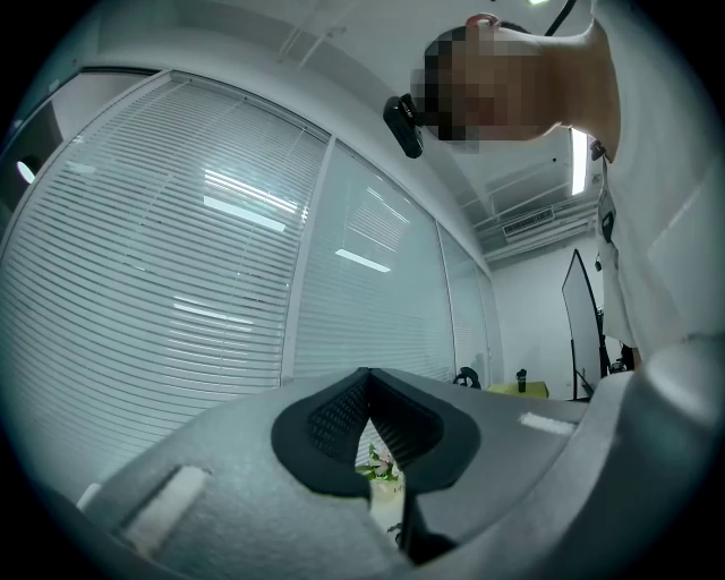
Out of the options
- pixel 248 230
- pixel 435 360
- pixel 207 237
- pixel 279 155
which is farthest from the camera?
pixel 435 360

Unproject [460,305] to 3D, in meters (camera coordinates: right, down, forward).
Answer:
(0.802, 0.138, 1.312)

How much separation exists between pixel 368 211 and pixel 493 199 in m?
2.615

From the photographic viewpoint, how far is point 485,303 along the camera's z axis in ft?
6.429

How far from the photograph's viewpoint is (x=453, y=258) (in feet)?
4.864

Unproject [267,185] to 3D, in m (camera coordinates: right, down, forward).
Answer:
(-0.346, -0.373, 0.512)

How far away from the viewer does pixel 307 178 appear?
634mm

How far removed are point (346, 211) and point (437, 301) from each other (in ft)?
2.570

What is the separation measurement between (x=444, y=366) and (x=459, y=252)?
1.271m

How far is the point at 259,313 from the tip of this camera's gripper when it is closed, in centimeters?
42.4

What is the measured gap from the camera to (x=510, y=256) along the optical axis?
8.668 feet

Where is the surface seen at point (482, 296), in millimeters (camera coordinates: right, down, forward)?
(1484, 94, 1906)

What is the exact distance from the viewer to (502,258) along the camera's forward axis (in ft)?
9.009

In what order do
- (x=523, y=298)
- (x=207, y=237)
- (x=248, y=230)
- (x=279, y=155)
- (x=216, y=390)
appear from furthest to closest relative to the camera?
(x=523, y=298) → (x=279, y=155) → (x=248, y=230) → (x=207, y=237) → (x=216, y=390)

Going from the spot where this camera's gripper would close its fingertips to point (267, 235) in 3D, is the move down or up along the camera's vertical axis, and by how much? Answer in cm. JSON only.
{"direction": "up", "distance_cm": 22.2}

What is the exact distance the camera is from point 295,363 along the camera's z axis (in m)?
0.445

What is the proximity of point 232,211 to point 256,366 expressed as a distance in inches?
17.93

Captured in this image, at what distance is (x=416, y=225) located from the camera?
1138mm

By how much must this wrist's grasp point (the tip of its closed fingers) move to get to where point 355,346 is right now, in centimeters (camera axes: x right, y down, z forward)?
(-4.0, 15.0, 47.6)

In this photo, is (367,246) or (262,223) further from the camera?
(367,246)

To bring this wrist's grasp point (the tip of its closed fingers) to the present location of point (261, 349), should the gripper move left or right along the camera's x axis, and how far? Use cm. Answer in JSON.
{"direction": "left", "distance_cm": 27.9}

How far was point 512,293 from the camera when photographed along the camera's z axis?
244.6cm

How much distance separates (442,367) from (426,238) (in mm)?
890

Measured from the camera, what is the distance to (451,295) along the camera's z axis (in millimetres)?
1232

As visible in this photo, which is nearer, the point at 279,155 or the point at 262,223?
the point at 262,223

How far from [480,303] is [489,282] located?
42.81 inches

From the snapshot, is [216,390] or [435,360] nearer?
[216,390]
